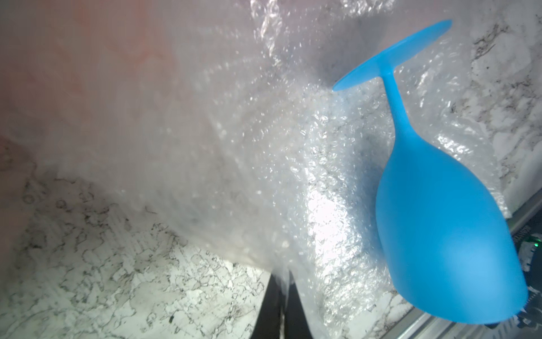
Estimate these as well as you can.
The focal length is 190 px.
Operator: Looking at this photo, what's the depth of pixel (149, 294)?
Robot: 13.4 cm
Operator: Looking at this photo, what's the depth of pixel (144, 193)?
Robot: 12.9 cm
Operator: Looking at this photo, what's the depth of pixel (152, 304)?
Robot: 13.4 cm
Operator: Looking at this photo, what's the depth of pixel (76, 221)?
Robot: 11.9 cm
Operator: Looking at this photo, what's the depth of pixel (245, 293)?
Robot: 15.2 cm
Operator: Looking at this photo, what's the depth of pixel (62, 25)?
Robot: 11.1 cm
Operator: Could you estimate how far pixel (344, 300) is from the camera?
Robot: 18.0 cm
